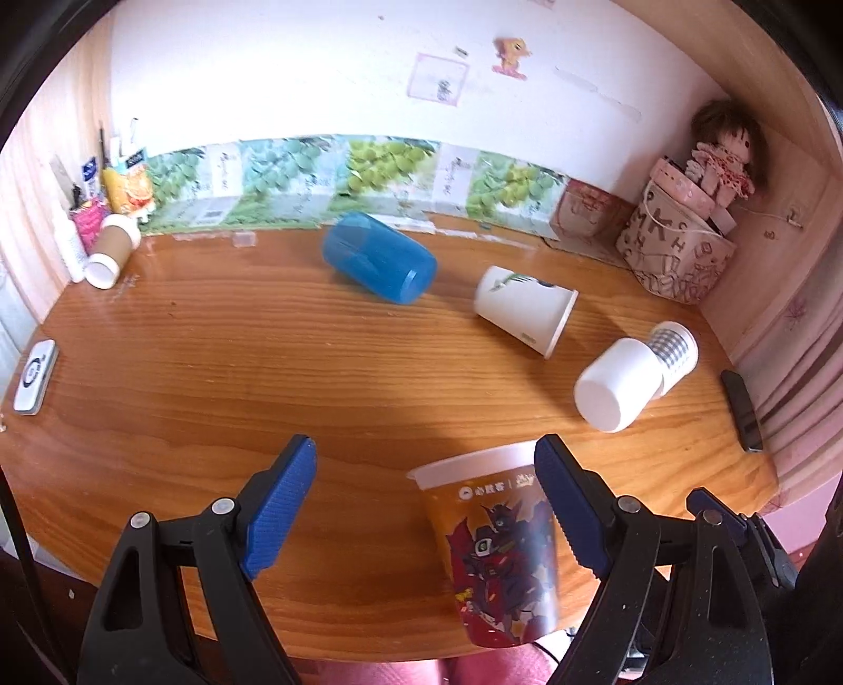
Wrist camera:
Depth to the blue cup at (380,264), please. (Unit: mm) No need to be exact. 290 mm from the camera.
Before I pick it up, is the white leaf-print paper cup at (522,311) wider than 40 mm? yes
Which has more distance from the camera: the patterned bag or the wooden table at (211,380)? The patterned bag is further away.
